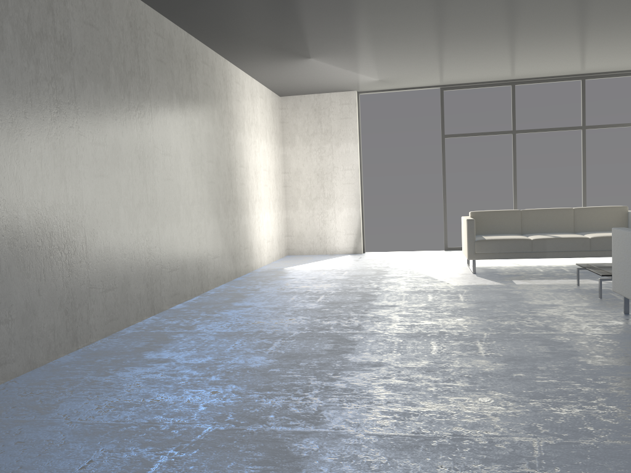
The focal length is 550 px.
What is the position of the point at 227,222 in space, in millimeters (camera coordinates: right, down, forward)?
(-982, -154, 6071)

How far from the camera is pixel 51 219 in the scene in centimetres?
320

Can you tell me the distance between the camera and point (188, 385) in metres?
2.64

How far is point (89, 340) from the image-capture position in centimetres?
352

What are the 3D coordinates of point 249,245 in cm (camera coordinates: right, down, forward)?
(-82, 11, 685)

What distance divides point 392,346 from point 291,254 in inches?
220

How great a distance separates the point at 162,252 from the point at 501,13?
372 cm

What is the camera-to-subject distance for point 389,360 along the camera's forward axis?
9.55 feet

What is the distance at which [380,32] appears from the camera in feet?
17.9

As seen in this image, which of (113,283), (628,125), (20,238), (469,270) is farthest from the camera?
(628,125)

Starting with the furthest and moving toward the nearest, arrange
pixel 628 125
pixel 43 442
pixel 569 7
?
pixel 628 125, pixel 569 7, pixel 43 442

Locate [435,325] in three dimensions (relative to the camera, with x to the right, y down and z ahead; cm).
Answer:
(80, 59, 365)

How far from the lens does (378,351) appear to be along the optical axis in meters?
3.08

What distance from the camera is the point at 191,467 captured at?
182 centimetres

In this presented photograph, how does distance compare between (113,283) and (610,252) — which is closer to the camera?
(113,283)

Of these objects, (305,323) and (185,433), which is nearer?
(185,433)

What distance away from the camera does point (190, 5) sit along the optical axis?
447cm

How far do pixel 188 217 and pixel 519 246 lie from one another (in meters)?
3.42

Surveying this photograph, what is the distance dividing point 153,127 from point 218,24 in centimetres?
124

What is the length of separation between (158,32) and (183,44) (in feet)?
1.70

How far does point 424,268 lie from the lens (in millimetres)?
6464

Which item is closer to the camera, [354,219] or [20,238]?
[20,238]

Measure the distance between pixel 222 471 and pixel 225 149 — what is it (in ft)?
15.4
